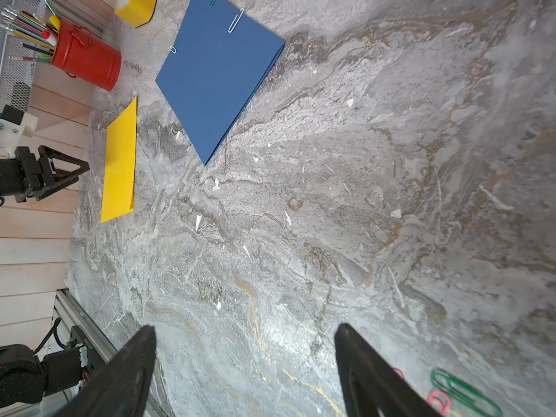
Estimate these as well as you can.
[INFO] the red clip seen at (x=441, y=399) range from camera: 14.7 centimeters
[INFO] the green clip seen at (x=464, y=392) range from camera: 14.3 centimeters
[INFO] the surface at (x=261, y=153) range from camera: 23.7 centimeters
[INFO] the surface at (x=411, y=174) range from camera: 16.6 centimeters
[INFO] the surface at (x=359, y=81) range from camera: 19.1 centimeters
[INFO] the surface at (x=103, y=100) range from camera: 54.7 centimeters
